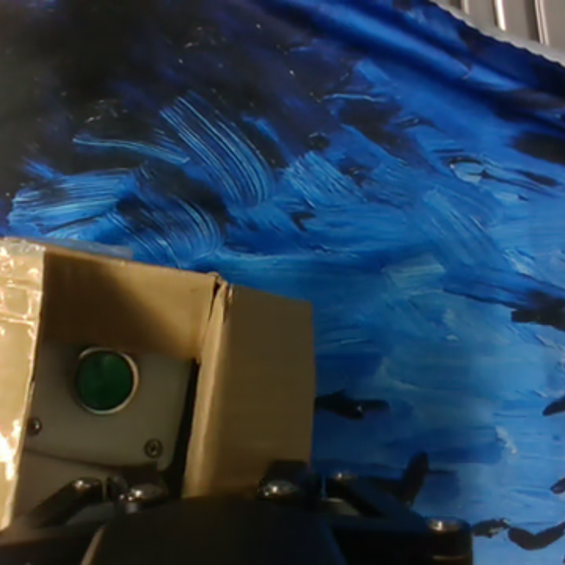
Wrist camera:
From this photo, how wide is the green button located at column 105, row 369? 2.5 cm
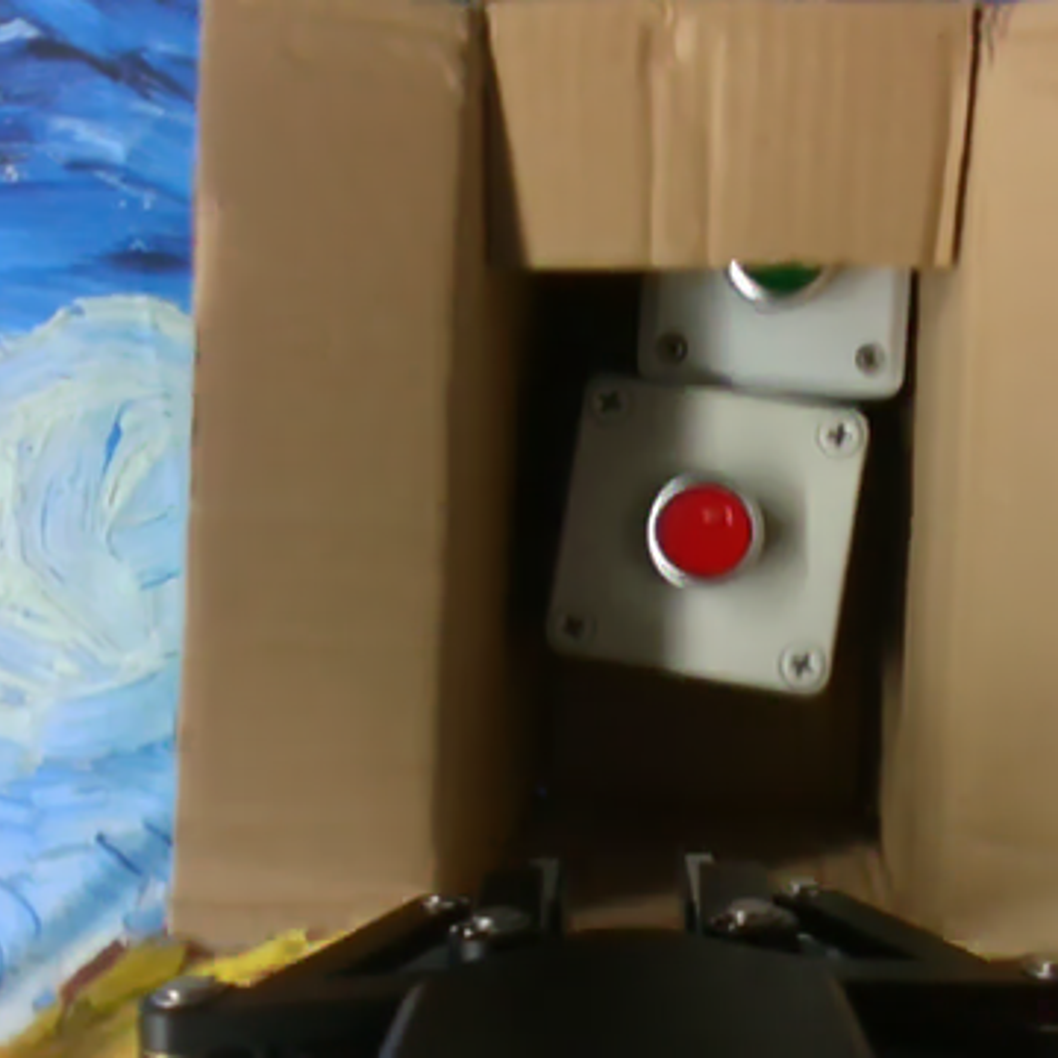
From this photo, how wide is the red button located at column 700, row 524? 2.5 cm
